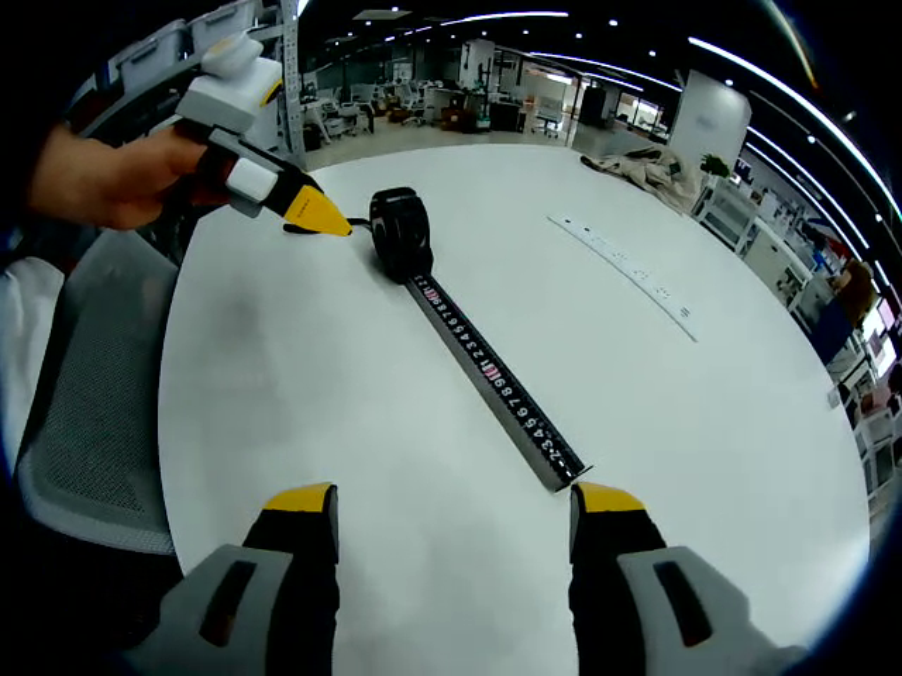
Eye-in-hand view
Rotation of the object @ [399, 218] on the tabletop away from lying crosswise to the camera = 57°
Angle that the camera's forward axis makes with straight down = 40°
